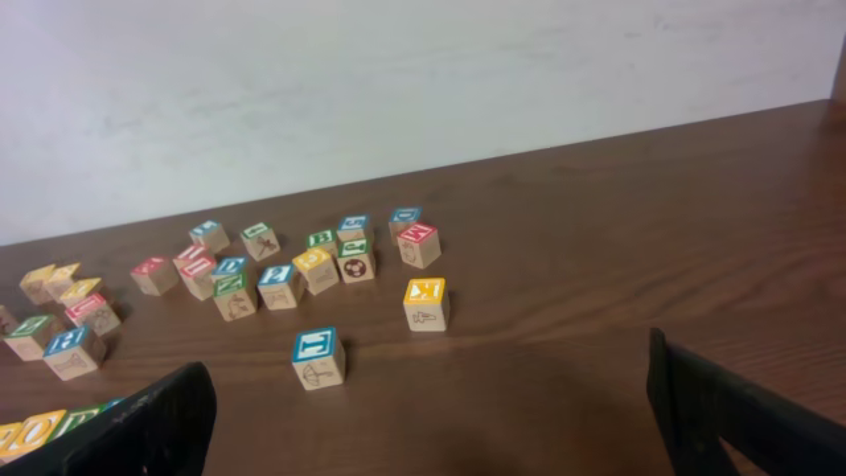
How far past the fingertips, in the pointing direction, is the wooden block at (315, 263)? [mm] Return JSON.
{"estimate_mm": 284}
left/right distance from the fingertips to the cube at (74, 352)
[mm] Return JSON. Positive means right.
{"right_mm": -295}
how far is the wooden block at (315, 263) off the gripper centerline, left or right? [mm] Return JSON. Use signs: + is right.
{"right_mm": -99}
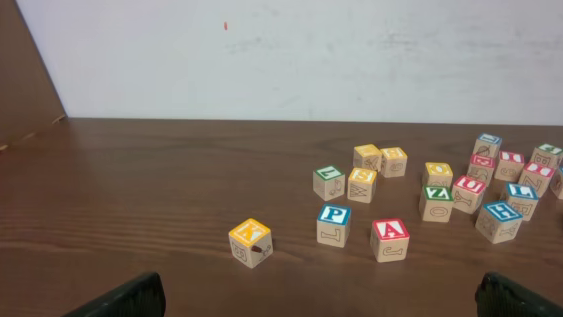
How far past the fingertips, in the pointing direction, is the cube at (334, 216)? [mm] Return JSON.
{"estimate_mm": 211}
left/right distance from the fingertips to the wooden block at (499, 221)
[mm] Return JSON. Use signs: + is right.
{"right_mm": 183}
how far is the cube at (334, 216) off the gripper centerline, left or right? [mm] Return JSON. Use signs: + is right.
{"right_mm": 16}
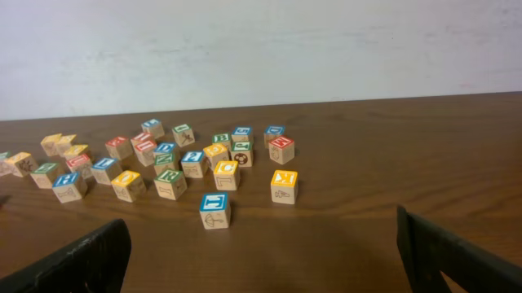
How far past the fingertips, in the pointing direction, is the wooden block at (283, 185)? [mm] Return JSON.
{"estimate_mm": 207}
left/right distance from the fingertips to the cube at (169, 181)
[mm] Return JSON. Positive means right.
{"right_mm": -122}
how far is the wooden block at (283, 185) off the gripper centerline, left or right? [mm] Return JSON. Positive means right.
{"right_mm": 30}
